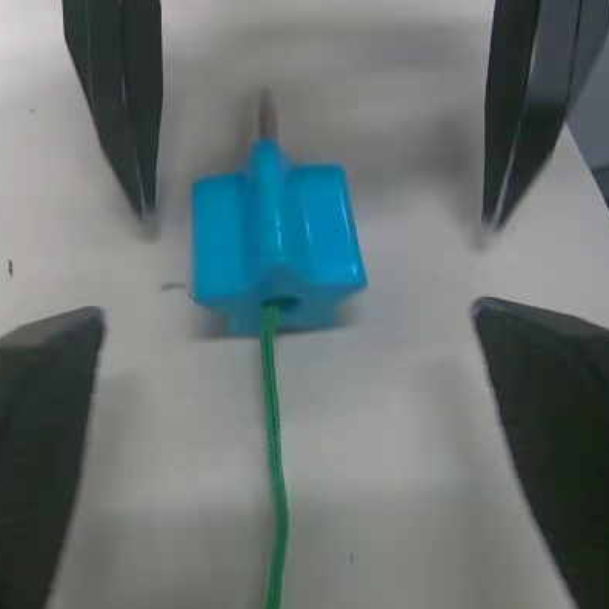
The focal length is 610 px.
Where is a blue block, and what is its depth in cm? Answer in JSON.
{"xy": [274, 222], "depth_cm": 10.8}
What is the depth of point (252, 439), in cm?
11.7
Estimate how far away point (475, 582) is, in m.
0.099
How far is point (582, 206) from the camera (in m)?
0.138
